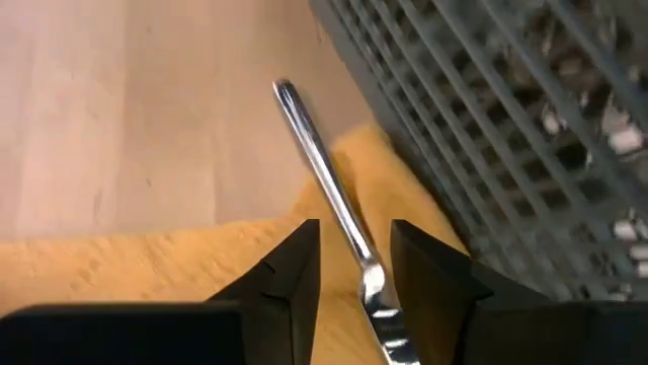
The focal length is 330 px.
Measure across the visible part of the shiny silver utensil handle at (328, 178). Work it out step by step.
Physical size ~ 11.6 cm
Endpoints: (280, 80), (371, 264)
Size in pixels = sqrt((371 - 280)**2 + (264 - 80)**2) = 205 px
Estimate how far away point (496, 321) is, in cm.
5.1
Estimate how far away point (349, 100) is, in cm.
20.1
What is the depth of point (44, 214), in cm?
15.9
